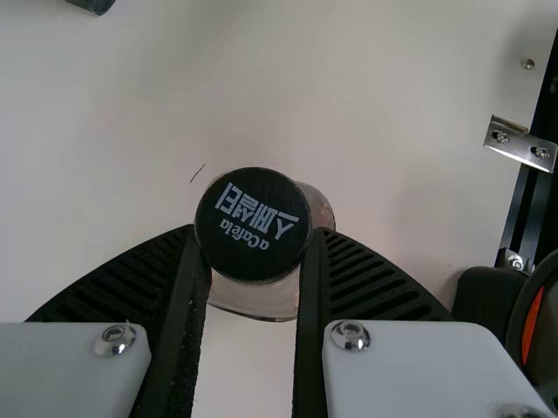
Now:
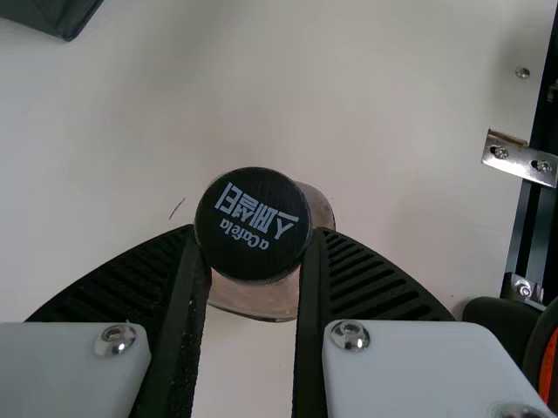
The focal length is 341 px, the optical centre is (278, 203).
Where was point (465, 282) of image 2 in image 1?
[461, 254]
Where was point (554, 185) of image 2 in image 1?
[551, 171]
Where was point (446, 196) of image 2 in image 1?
[448, 175]
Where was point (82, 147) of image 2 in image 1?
[109, 114]
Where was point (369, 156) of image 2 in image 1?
[377, 135]
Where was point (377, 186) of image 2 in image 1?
[384, 163]
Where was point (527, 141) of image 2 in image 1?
[527, 128]
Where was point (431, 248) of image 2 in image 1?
[431, 222]
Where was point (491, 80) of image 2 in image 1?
[497, 70]
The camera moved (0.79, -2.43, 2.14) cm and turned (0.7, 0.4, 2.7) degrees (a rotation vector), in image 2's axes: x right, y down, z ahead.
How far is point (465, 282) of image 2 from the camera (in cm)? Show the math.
In image 1: (461, 254)
Lens distortion: small
Corrected for the turn = (461, 254) rotated by (-0.7, -0.4, -2.7) degrees = (461, 249)
Disparity in y = 249 - 282 = -33 px
Pixels from centre = 249 - 203 = 46 px
Depth = (focal length * move down - pixels from centre * move ahead) / disparity = (341 * (-2.43) - 46 * 2.14) / (-33) = (-828.63 - 98.44) / (-33) = -927.07 / (-33) = 28.1 cm
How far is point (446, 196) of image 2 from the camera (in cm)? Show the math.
In image 1: (448, 175)
Lens distortion: small
Corrected for the turn = (448, 175) rotated by (-0.7, -0.4, -2.7) degrees = (443, 171)
Disparity in y = 171 - 196 = -25 px
Pixels from centre = 171 - 203 = -32 px
Depth = (focal length * move down - pixels from centre * move ahead) / disparity = (341 * (-2.43) - (-32) * 2.14) / (-25) = (-828.63 - (-68.48)) / (-25) = -760.15 / (-25) = 30.4 cm
